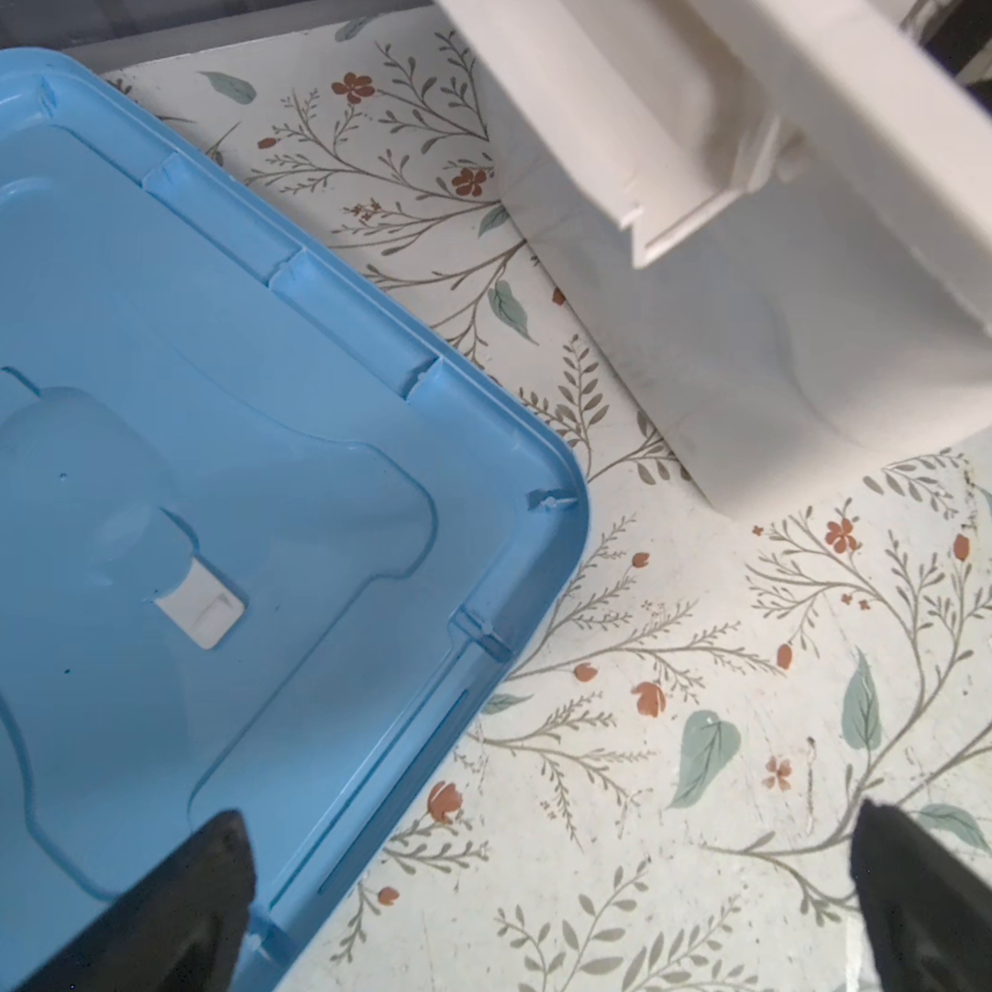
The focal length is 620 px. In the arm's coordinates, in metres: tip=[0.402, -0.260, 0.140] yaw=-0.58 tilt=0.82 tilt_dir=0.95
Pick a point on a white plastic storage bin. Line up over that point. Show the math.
White plastic storage bin: at (849, 270)
Going straight down, the gripper lands at: (533, 788)
Error right in the image ≈ 0.052 m
Error up in the image ≈ 0.085 m
Image right, in the arm's axes = (cos(yaw), sin(yaw)) = (cos(-0.58), sin(-0.58)) = (0.836, -0.548)
Image up, in the arm's axes = (-sin(yaw), cos(yaw)) = (0.548, 0.836)
Move = error right · image right + error up · image up = 0.052 · (0.836, -0.548) + 0.085 · (0.548, 0.836) = (0.090, 0.043) m
New position = tip + move = (0.402, -0.260) + (0.090, 0.043) = (0.492, -0.217) m
Distance to move = √(0.090² + 0.043²) = 0.100 m
Lined up before the move (within 0.02 m)? 0.100 ≥ 0.02, so no
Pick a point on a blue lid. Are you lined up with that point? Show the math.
Blue lid: at (127, 545)
Going straight down, the gripper lands at: (533, 788)
Error right in the image ≈ -0.146 m
Error up in the image ≈ 0.077 m
Image right, in the arm's axes = (cos(yaw), sin(yaw)) = (cos(-0.58), sin(-0.58)) = (0.836, -0.548)
Image up, in the arm's axes = (-sin(yaw), cos(yaw)) = (0.548, 0.836)
Move = error right · image right + error up · image up = -0.146 · (0.836, -0.548) + 0.077 · (0.548, 0.836) = (-0.080, 0.144) m
New position = tip + move = (0.402, -0.260) + (-0.080, 0.144) = (0.322, -0.116) m
Distance to move = √((-0.080)² + 0.144²) = 0.165 m
Lined up (within 0.02 m)? 0.165 ≥ 0.02, so no
